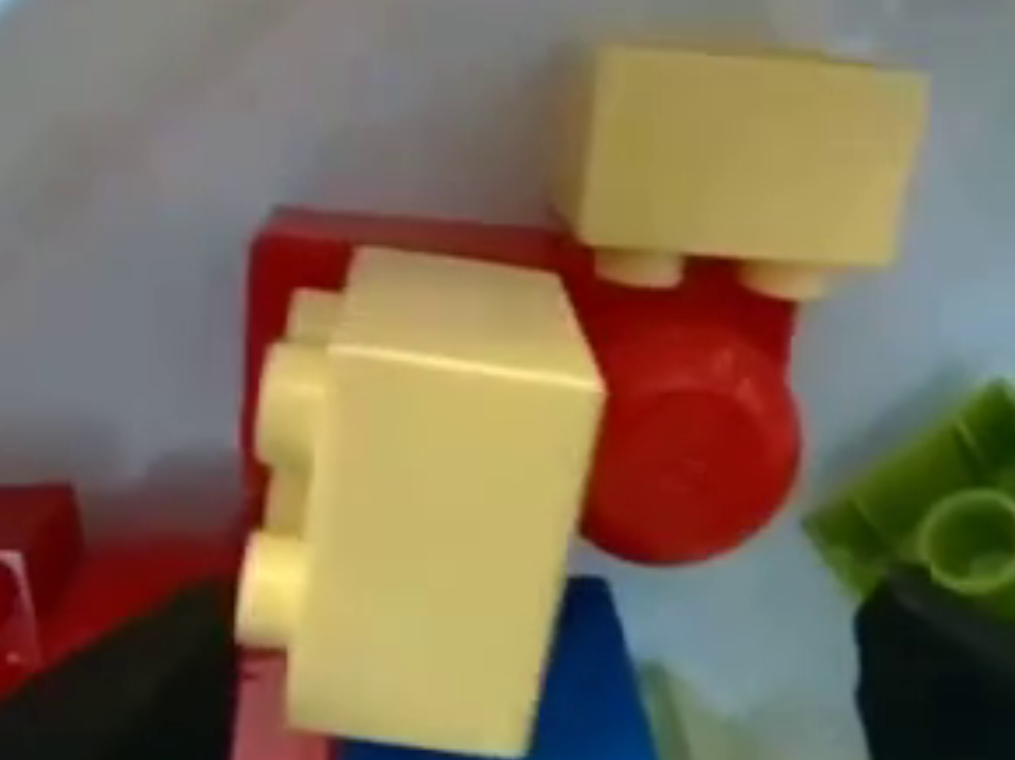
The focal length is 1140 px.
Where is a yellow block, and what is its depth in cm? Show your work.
Position in the image: (421, 506)
Edge pixels: (268, 481), (577, 522)
Span in the image = √((577 − 268)² + (522 − 481)²) = 312 px
Actual span ≈ 2.6 cm
Depth = focal length × actual span ÷ span in the image = 1140 × 2.6 ÷ 312 = 9.5 cm
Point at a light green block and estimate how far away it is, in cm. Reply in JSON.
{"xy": [1013, 520], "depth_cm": 13.3}
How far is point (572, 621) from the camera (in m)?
0.132
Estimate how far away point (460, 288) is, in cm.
11.0
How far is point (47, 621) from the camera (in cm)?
14.1
